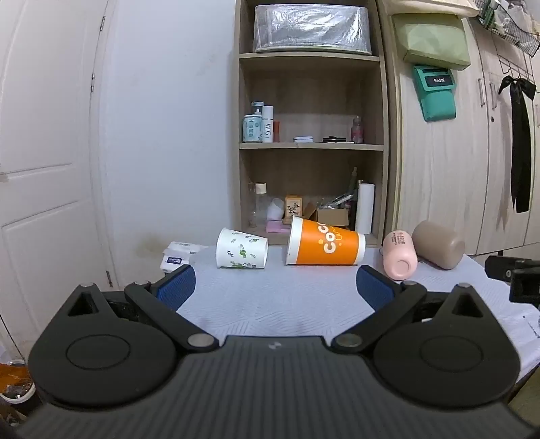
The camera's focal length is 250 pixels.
Which side of the frame should the arm head for if it wants to avoid the tan bottle at (437, 244): left or right? Answer: left
To get rid of the pink bottle at (400, 259) with a single half-width crop, which side should I cut away, right or left? Answer: right
Suppose the image were accidentally flipped horizontally. Would the tan bottle at (437, 244) then show up to the left or right of the white paper cup at (239, 249)? Answer: left
Which is nearer the left edge of the frame, the pink bottle at (400, 259) or the orange cup at (314, 242)? Answer: the orange cup
